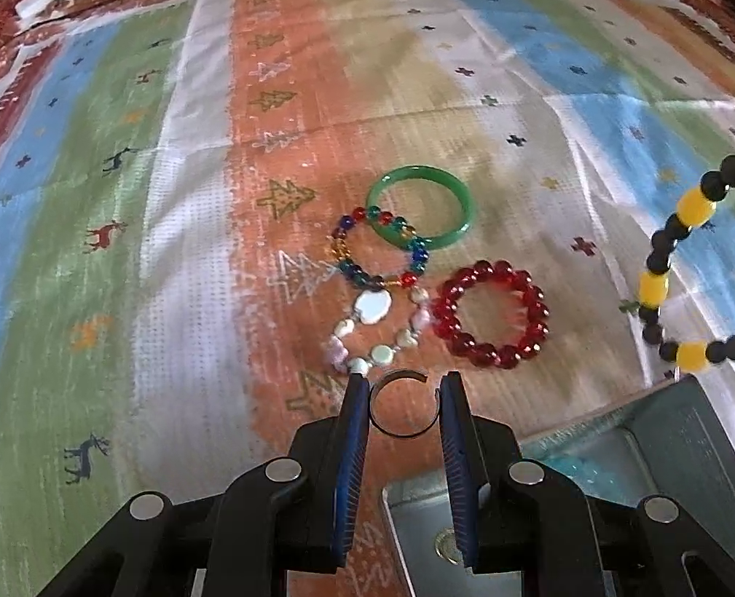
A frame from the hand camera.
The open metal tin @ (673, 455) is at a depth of 6.4 inches.
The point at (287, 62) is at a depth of 16.3 inches.
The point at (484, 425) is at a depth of 3.7 inches.
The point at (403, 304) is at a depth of 10.1 inches.
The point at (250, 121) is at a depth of 14.0 inches.
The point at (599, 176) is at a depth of 12.6 inches.
